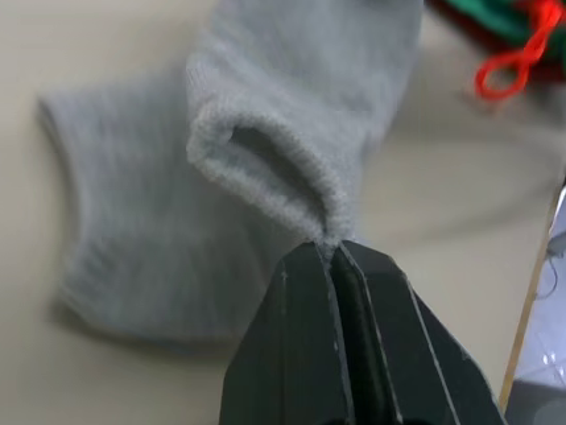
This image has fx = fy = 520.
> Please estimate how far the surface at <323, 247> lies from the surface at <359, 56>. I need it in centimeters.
10.7 cm
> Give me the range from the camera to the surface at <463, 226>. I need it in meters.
0.199 m
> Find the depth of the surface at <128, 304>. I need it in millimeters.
117 mm
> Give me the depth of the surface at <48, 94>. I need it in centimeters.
14.1 cm
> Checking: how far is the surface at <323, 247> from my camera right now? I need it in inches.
3.4 in
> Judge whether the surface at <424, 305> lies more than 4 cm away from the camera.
yes
